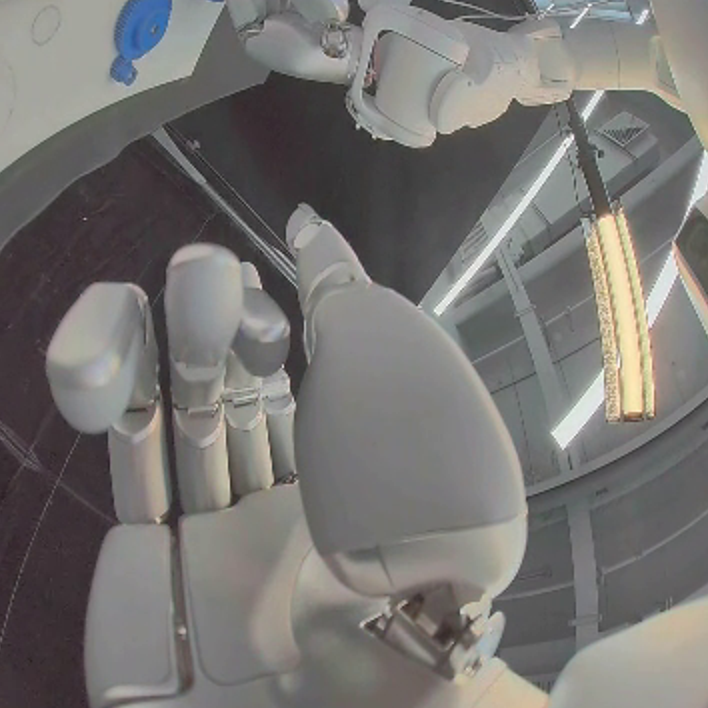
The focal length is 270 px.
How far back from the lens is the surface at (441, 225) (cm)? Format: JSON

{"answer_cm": 135.0}

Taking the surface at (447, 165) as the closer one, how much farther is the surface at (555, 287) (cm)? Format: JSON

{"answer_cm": 130.6}

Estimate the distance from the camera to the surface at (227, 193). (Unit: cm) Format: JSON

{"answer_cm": 83.7}

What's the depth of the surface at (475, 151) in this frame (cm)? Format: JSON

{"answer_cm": 116.8}

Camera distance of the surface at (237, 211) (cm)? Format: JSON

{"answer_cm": 85.3}

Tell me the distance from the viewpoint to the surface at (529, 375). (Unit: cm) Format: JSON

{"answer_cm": 248.9}

